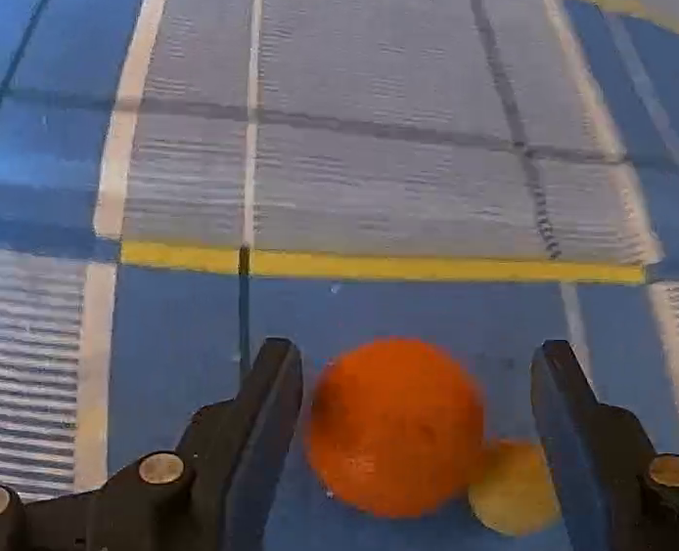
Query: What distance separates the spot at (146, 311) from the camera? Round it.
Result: 0.15 m
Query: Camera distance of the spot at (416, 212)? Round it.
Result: 0.18 m
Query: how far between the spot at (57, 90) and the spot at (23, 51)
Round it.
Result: 0.02 m
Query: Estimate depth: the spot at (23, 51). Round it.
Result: 0.17 m
